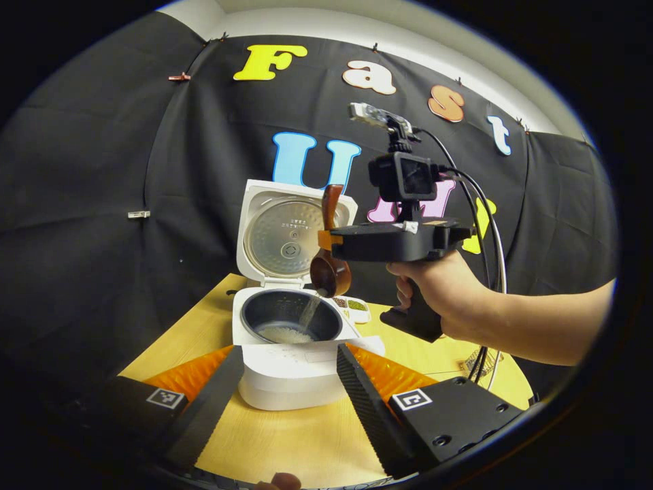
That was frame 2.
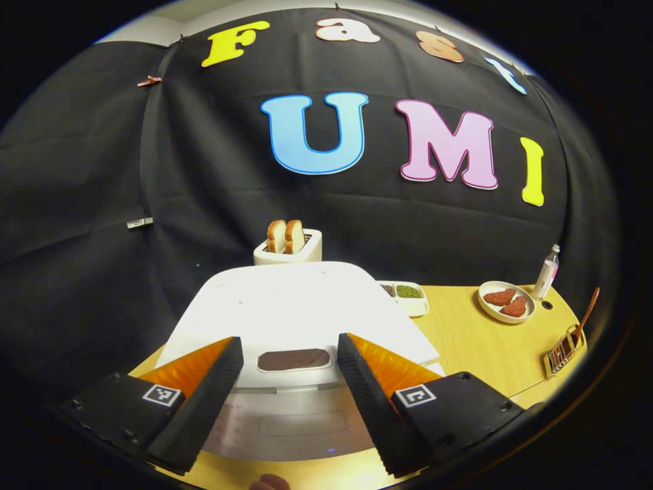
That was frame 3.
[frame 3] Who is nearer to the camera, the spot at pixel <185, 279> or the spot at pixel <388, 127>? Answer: The spot at pixel <388, 127> is in front.
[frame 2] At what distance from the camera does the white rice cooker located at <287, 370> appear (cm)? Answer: 21.5 cm or so.
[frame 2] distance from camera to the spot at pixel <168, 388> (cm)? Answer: The spot at pixel <168, 388> sits about 6.2 cm away.
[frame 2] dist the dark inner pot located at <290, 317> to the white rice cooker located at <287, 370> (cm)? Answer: Straight line: 27.8 cm.
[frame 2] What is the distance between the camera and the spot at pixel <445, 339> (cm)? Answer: 61.4 cm or so.
